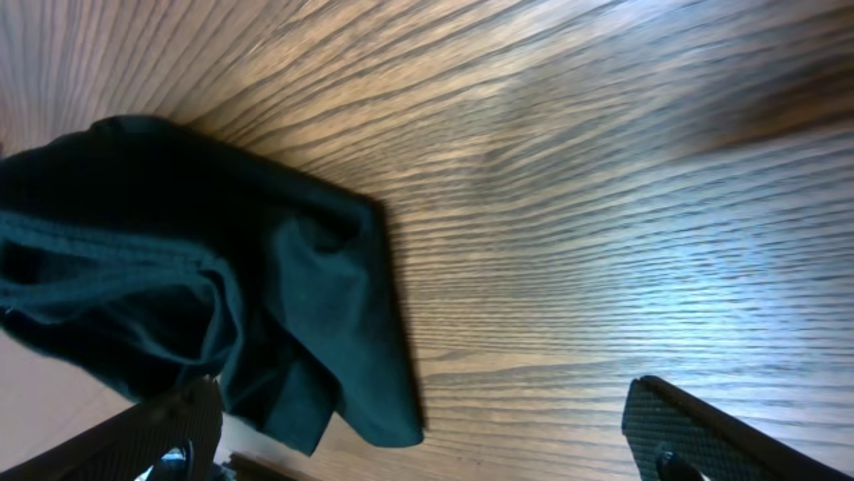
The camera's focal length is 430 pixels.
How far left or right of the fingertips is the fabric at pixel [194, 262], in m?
left: 0.100m
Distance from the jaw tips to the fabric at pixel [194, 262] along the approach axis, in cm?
9.3cm
